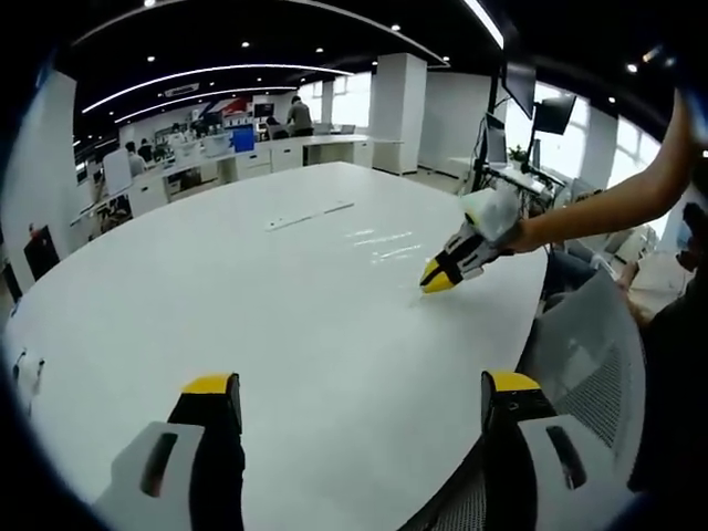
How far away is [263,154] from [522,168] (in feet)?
8.215

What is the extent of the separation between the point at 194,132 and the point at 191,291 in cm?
645.0

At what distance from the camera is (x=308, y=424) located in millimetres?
202

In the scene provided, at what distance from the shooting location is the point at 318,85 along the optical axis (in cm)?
538.8

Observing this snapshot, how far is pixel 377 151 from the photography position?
13.964 feet

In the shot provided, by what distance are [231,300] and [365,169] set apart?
1031mm

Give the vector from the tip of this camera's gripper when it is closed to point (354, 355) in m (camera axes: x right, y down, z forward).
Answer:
(-0.005, 0.064, 0.158)

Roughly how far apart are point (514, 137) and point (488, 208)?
4.746 meters

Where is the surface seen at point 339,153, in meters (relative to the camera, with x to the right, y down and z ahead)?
(-0.319, -1.668, 3.191)

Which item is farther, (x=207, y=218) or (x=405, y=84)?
(x=405, y=84)

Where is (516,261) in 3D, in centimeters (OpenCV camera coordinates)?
(39.2, -1.0, 49.8)

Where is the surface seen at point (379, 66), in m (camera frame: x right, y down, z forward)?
(0.396, -4.048, 3.484)

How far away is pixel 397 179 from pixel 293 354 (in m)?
0.941

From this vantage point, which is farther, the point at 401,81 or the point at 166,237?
the point at 401,81

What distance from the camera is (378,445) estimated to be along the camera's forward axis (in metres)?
0.187

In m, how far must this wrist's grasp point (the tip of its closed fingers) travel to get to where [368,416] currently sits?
0.144

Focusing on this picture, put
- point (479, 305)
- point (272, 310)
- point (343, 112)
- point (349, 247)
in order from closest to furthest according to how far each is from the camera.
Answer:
point (272, 310)
point (479, 305)
point (349, 247)
point (343, 112)

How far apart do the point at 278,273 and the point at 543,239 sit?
0.455 meters

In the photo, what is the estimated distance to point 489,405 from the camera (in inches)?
2.83

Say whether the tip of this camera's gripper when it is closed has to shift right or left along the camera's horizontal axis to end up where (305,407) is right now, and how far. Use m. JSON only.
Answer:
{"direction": "left", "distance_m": 0.057}

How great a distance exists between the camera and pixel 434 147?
15.142 feet

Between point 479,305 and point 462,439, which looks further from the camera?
point 479,305

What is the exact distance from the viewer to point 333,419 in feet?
0.687

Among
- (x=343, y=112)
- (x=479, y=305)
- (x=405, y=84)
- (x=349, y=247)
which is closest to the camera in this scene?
(x=479, y=305)

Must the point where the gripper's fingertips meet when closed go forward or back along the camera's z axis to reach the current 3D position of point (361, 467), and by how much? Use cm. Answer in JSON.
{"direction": "forward", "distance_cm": 4.1}

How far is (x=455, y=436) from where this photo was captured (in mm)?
189

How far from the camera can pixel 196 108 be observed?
4.091 m
